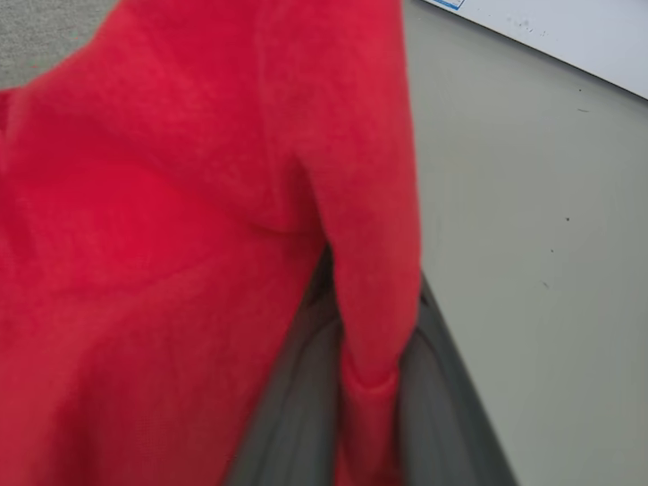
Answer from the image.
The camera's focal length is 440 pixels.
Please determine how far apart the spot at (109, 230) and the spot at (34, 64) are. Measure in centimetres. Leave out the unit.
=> 7.6
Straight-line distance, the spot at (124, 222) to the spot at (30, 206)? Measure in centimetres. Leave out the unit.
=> 4.1
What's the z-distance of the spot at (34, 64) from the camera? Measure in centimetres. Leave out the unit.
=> 17.6
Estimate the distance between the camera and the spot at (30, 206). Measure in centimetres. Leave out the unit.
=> 17.2
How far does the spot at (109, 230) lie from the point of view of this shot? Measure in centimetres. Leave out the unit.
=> 16.8
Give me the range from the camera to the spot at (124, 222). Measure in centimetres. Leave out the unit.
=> 16.2
